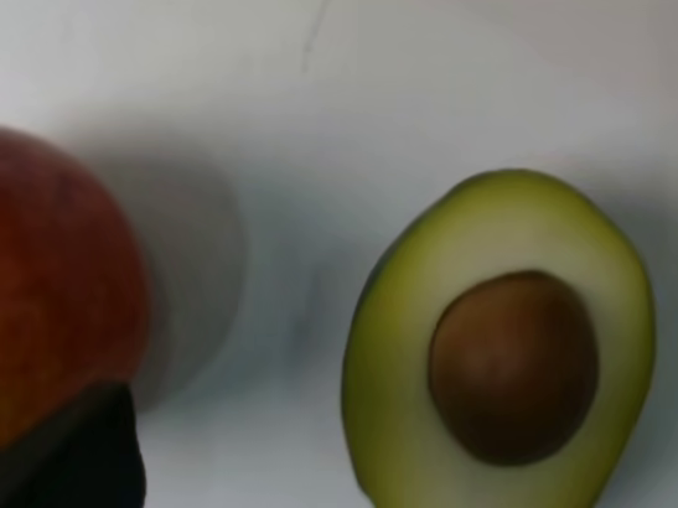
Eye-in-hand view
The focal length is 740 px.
> What's the vertical misalignment between the gripper heading and the red apple at [72, 278], seen in the wrist cam in centimeters? Tell me briefly.
It's 1.0 cm up.
> Give me the side offset to the red apple at [72, 278], measured from the fingertips. Give it in centimeters. Tell me briefly.
Probably 6.4 cm to the left.
> Tell me how much farther the gripper must advance to line up with the red apple at [72, 278]. Give it in centimeters. Tell me briefly.
2.6 cm along the approach axis.
